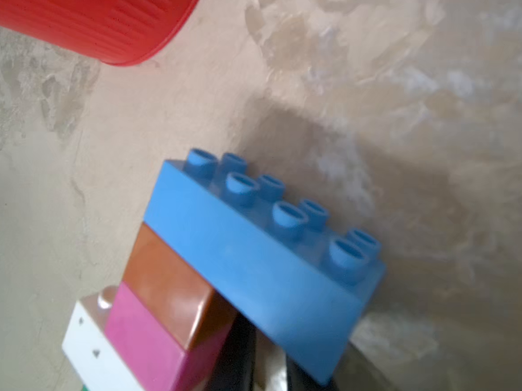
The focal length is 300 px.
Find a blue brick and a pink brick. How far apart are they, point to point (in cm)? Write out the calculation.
Blue brick: pixel (297, 275), depth ≈ 6.6 cm
Pink brick: pixel (166, 368), depth ≈ 8.1 cm
Difference across the image ≈ 4.5 cm
Depth difference = 8.1 - 6.6 = 1.5 cm
Total distance = √(difference across the image² + depth difference²) = √(4.5² + 1.5²) = 4.7 cm
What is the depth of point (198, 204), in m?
0.081
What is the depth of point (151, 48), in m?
0.138
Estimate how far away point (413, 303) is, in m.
0.084
